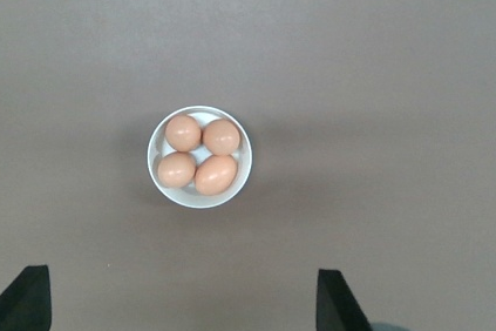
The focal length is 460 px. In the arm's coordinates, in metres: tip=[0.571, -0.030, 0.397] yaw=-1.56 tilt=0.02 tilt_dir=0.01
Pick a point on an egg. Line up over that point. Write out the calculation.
Egg: at (216, 173)
Where the gripper would land: (205, 134)
Error right in the image ≈ 0.013 m
Error up in the image ≈ -0.042 m
Image right, in the arm's axes = (cos(yaw), sin(yaw)) = (cos(-1.56), sin(-1.56)) = (0.011, -1.000)
Image up, in the arm's axes = (-sin(yaw), cos(yaw)) = (1.000, 0.011)
Move = error right * image right + error up * image up = 0.013 * (0.011, -1.000) + (-0.042) * (1.000, 0.011) = (-0.042, -0.013) m
Target = tip + move = (0.571, -0.030) + (-0.042, -0.013) = (0.529, -0.043) m
Distance to move = sqrt((-0.042)^2 + (-0.013)^2) = 0.044 m
Lined up to begin with (within 0.02 m)? 0.044 >= 0.02, so no
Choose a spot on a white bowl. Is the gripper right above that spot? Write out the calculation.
White bowl: at (187, 196)
Where the gripper would land: (205, 134)
Error right in the image ≈ -0.023 m
Error up in the image ≈ -0.074 m
Image right, in the arm's axes = (cos(yaw), sin(yaw)) = (cos(-1.56), sin(-1.56)) = (0.011, -1.000)
Image up, in the arm's axes = (-sin(yaw), cos(yaw)) = (1.000, 0.011)
Move = error right * image right + error up * image up = -0.023 * (0.011, -1.000) + (-0.074) * (1.000, 0.011) = (-0.074, 0.022) m
Target = tip + move = (0.571, -0.030) + (-0.074, 0.022) = (0.497, -0.008) m
Distance to move = sqrt((-0.074)^2 + 0.022^2) = 0.077 m
Lined up (within 0.02 m)? 0.077 >= 0.02, so no
